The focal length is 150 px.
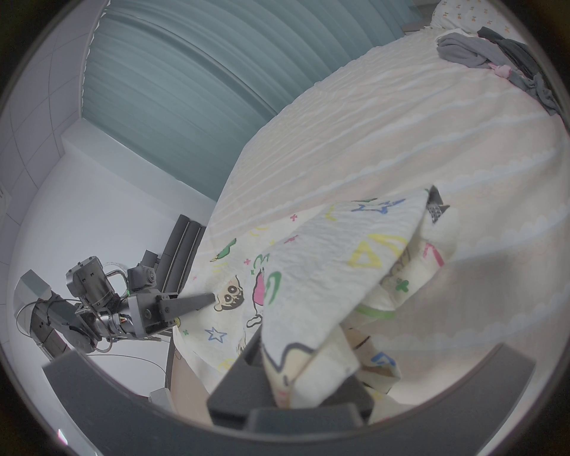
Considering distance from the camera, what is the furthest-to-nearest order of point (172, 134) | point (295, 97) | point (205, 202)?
point (205, 202) > point (172, 134) > point (295, 97)

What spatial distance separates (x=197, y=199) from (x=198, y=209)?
0.159 m

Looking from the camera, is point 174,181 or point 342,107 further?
point 174,181

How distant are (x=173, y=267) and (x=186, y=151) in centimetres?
145.8

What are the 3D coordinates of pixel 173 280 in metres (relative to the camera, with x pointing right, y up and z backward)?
(-1.393, -0.651, -1.603)

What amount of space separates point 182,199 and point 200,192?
0.317 m

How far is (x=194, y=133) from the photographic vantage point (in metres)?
1.358

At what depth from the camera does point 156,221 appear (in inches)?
73.54

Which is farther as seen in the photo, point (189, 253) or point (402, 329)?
point (189, 253)

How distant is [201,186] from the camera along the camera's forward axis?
2096 mm

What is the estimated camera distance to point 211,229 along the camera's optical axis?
2.318 feet

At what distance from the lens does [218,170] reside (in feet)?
5.971

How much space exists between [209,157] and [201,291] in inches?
75.95

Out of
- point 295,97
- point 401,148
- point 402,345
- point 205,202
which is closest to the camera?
point 402,345

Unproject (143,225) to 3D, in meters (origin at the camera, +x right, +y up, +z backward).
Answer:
(-2.021, 0.044, -1.708)

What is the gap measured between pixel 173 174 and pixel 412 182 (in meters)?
2.605

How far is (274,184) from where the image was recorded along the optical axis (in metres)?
0.421

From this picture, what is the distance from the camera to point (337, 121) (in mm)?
341

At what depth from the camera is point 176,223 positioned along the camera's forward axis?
73.62 inches

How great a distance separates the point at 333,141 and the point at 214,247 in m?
0.524

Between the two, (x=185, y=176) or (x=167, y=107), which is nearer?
(x=167, y=107)

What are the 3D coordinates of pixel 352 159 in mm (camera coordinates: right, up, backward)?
(120, 123, -246)

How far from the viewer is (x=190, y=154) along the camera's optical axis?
1599 mm
